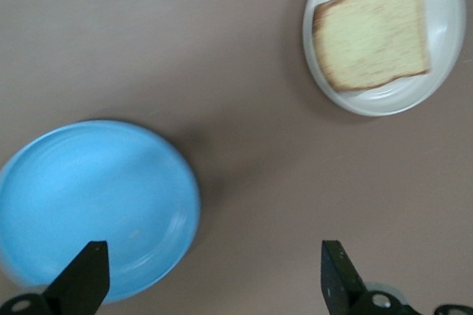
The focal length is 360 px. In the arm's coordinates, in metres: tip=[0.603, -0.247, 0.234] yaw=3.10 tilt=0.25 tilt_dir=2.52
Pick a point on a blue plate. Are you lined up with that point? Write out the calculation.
Blue plate: pixel (94, 179)
Spot straight below the gripper: (183, 122)
Gap right in the image ≈ -0.097 m
Gap up in the image ≈ -0.053 m
Image right, in the arm's axes = (cos(yaw), sin(yaw)) = (cos(3.10), sin(3.10)) = (-0.999, 0.042)
Image up, in the arm's axes = (-sin(yaw), cos(yaw)) = (-0.042, -0.999)
Move = gap right × image right + gap up × image up = -0.097 × (-0.999, 0.042) + (-0.053) × (-0.042, -0.999) = (0.099, 0.049) m
Goal = tip + move = (0.603, -0.247) + (0.099, 0.049) = (0.702, -0.198) m
Length of the move = √(0.099² + 0.049²) = 0.110 m
Lined up (within 0.02 m)? 0.110 ≥ 0.02, so no
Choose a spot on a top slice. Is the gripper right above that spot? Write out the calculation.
Top slice: pixel (369, 32)
Spot straight below the gripper: (183, 122)
Gap right in the image ≈ 0.209 m
Gap up in the image ≈ 0.092 m
Image right, in the arm's axes = (cos(yaw), sin(yaw)) = (cos(3.10), sin(3.10)) = (-0.999, 0.042)
Image up, in the arm's axes = (-sin(yaw), cos(yaw)) = (-0.042, -0.999)
Move = gap right × image right + gap up × image up = 0.209 × (-0.999, 0.042) + 0.092 × (-0.042, -0.999) = (-0.213, -0.083) m
Goal = tip + move = (0.603, -0.247) + (-0.213, -0.083) = (0.390, -0.330) m
Length of the move = √((-0.213)² + (-0.083)²) = 0.229 m
Lined up (within 0.02 m)? 0.229 ≥ 0.02, so no
